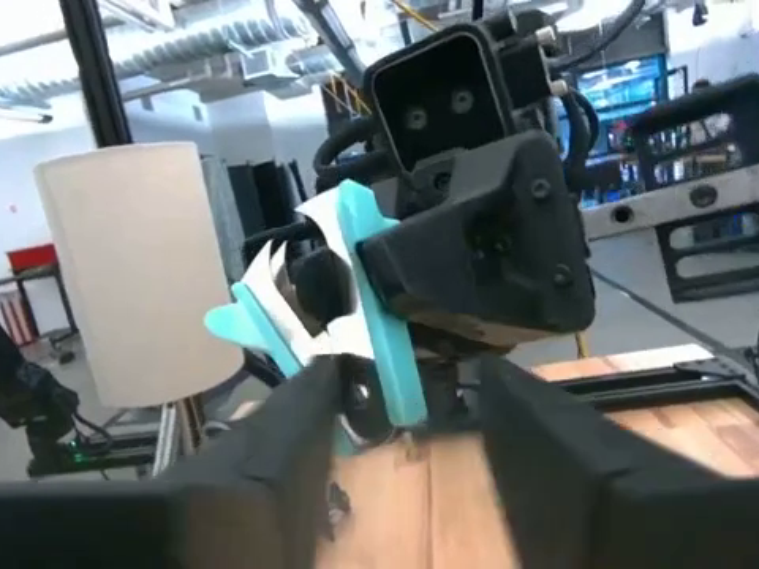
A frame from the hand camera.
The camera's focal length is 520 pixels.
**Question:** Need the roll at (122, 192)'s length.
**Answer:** Approximately 24.3cm.

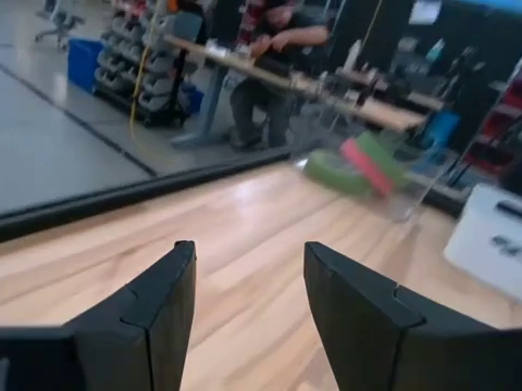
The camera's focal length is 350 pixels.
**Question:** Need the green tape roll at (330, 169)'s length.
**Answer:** Approximately 11.9cm.

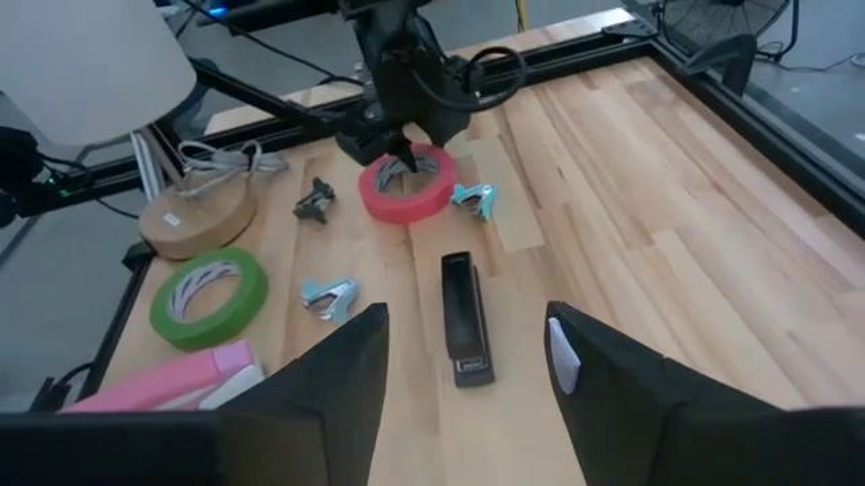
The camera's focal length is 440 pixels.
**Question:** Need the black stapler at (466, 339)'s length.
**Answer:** Approximately 11.9cm.

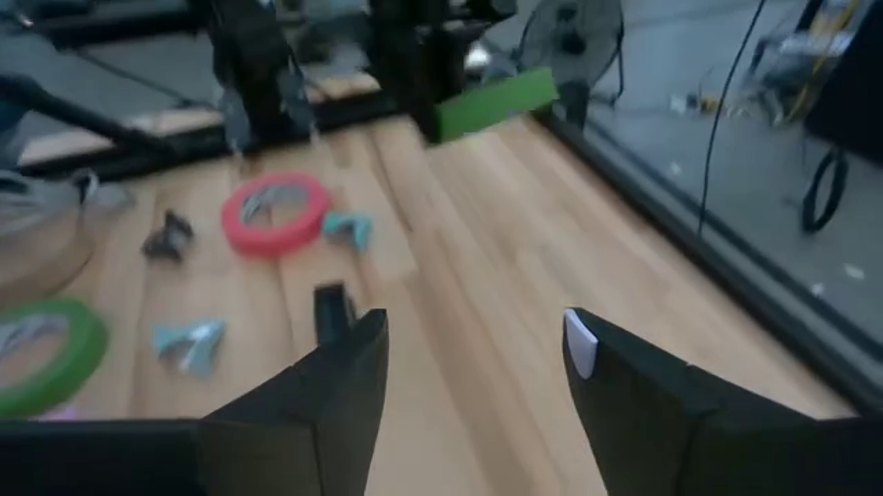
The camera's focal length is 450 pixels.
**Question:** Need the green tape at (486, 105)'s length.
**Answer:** Approximately 8.7cm.

